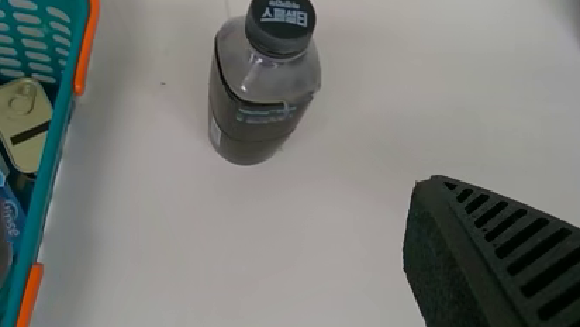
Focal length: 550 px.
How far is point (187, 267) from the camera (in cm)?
41.2
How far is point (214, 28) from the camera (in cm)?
49.8
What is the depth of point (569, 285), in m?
0.08
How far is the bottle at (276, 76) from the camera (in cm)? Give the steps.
Real span ≈ 7.2 cm
Edge pixels: (209, 76), (320, 76)
Span in pixels = 320 - 209 = 111 px
Depth = focal length * real span / span in pixels = 550 * 7.2 / 111 = 35.7 cm
